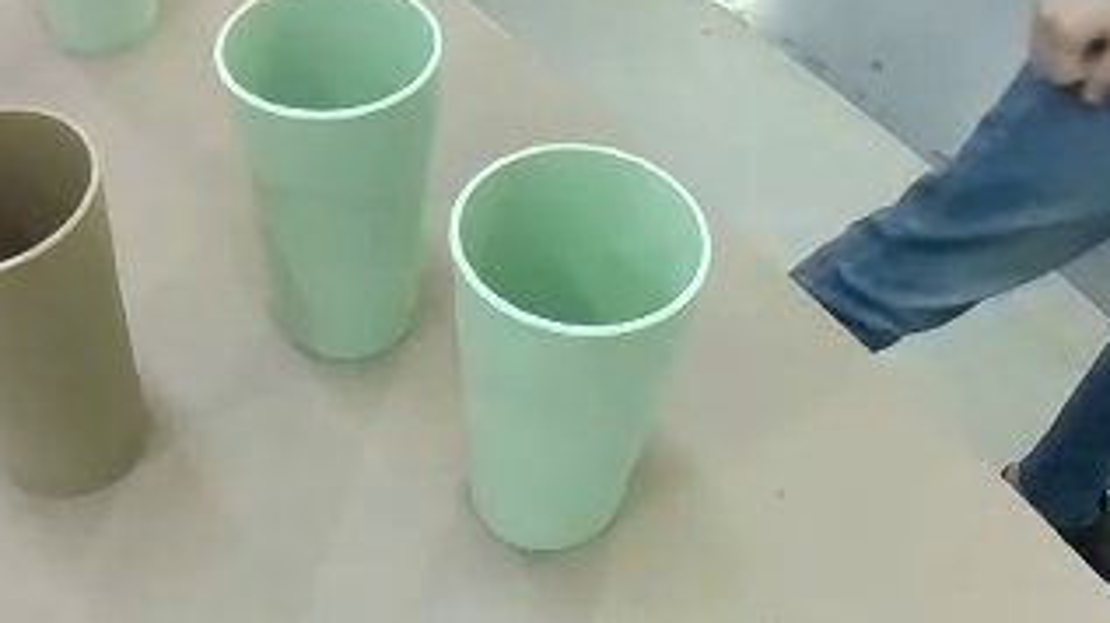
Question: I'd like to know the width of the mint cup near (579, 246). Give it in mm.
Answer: 75

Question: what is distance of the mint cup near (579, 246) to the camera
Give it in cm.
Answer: 46.4

